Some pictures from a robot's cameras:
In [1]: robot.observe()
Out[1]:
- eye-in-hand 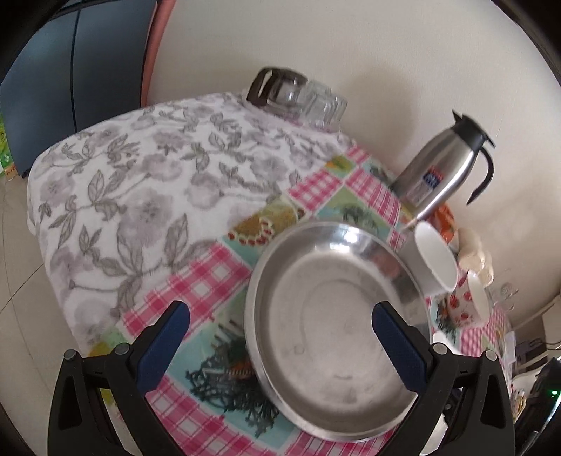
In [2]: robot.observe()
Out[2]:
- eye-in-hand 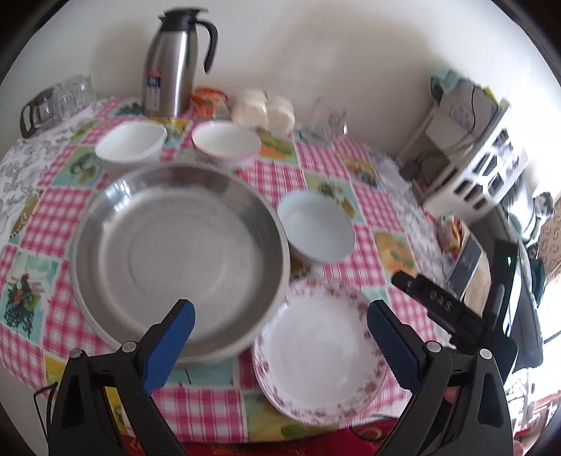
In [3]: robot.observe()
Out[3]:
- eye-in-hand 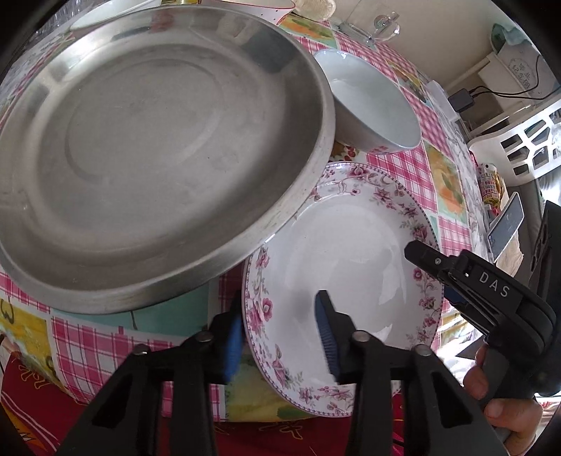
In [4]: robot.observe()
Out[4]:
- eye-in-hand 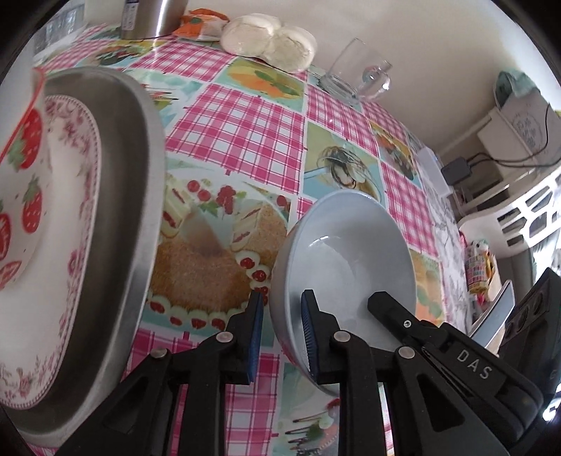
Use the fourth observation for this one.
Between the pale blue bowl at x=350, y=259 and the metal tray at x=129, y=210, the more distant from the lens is the pale blue bowl.
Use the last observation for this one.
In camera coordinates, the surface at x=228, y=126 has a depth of 0.17m.
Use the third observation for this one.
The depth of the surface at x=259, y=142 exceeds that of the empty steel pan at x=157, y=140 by 0.02m.
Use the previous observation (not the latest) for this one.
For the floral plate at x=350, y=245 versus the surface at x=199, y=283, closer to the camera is the surface at x=199, y=283.
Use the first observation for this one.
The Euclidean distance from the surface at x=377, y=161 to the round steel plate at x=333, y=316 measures 0.47m.
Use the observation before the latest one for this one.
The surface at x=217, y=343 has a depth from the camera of 0.08m.
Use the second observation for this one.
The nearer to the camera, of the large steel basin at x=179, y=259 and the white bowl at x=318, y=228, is the large steel basin.
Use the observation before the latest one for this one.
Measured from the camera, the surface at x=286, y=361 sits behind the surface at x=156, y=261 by 0.04m.
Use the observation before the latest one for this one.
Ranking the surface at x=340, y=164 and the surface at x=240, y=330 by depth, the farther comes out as the surface at x=340, y=164.
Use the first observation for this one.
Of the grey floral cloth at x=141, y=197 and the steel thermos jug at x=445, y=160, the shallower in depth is the grey floral cloth.
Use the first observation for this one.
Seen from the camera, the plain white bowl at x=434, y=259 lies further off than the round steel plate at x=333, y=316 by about 0.09m.
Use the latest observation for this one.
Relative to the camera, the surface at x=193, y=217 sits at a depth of 0.13m.
